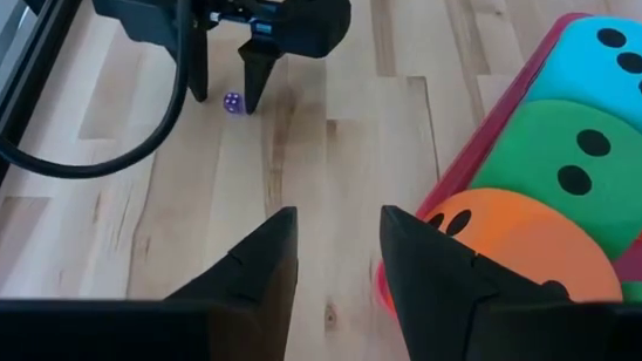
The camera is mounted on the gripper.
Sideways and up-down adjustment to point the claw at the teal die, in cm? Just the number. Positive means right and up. +16.5, +2.5
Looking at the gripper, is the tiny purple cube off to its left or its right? left
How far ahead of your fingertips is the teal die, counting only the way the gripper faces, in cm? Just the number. 12.5
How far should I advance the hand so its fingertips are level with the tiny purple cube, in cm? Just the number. 22.1
